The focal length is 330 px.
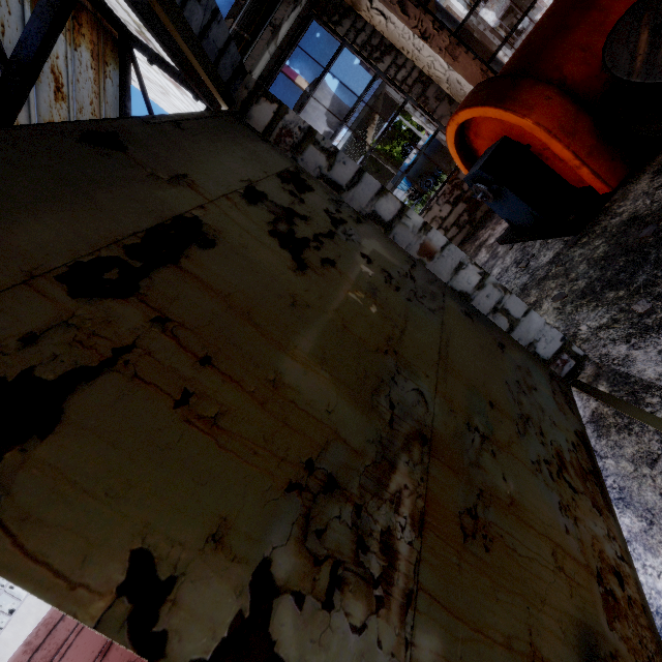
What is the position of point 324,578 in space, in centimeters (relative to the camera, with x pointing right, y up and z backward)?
(-2, -75, -100)

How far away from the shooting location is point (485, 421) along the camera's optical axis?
1.98m

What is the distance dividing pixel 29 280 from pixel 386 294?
1797mm

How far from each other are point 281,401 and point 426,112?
9.53 meters

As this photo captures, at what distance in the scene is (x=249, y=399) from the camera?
1227 millimetres

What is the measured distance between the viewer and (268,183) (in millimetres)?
2287

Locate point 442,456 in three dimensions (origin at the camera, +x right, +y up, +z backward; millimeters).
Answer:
(537, -607, -1598)

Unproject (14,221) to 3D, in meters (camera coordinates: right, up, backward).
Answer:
(-1.10, 0.38, -1.15)

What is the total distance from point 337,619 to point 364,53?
10.5m

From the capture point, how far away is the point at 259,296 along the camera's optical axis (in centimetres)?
158

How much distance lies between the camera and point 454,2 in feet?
76.4

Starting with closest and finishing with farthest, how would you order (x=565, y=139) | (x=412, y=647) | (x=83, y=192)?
(x=412, y=647) → (x=83, y=192) → (x=565, y=139)

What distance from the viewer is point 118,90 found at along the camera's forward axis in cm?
277

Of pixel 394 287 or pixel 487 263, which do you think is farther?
pixel 487 263

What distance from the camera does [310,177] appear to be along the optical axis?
2.74m

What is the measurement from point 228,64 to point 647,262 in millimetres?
4232

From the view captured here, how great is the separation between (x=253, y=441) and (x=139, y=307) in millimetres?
640

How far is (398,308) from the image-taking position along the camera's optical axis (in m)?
2.22

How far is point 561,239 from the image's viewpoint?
491cm

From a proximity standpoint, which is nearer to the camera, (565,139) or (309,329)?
(309,329)

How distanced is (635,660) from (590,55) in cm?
607

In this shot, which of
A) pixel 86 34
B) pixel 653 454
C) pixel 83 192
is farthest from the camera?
pixel 86 34

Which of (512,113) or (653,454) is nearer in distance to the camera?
(653,454)
